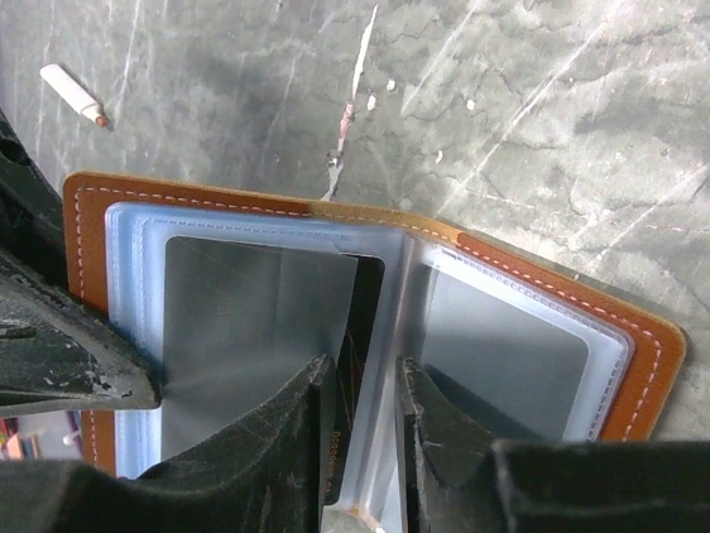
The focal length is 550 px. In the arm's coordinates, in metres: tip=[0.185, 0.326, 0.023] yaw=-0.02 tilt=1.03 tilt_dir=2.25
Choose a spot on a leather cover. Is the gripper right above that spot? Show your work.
Leather cover: at (95, 190)
Where the gripper would land: (377, 366)
Error right in the picture ≈ -0.021 m
Error up in the picture ≈ 0.048 m
Picture right, in the arm's axes = (cos(yaw), sin(yaw)) = (cos(-0.02), sin(-0.02)) = (1.000, -0.020)
Picture up, in the arm's axes = (-sin(yaw), cos(yaw)) = (0.020, 1.000)
Move = error right * picture right + error up * picture up = -0.021 * (1.000, -0.020) + 0.048 * (0.020, 1.000) = (-0.020, 0.048) m
Target = tip + move = (0.185, 0.326) + (-0.020, 0.048) = (0.165, 0.374) m
Distance to move = sqrt((-0.020)^2 + 0.048^2) = 0.052 m
Lined up (within 0.02 m)? 0.052 >= 0.02, so no
